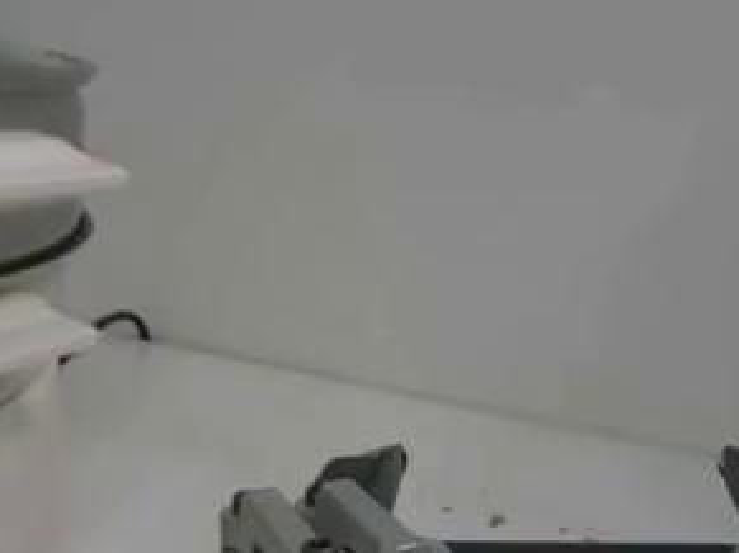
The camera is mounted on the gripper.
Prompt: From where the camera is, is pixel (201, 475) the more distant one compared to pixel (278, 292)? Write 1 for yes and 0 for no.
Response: 0

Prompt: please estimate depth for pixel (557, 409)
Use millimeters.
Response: About 594 millimeters

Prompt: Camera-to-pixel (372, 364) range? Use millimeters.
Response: About 634 millimeters

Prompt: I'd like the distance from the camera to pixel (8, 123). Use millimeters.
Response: About 324 millimeters

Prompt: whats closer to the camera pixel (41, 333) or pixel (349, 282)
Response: Pixel (41, 333)

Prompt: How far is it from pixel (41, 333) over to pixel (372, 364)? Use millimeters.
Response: About 339 millimeters

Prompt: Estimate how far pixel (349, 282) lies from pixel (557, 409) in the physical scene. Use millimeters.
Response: About 179 millimeters

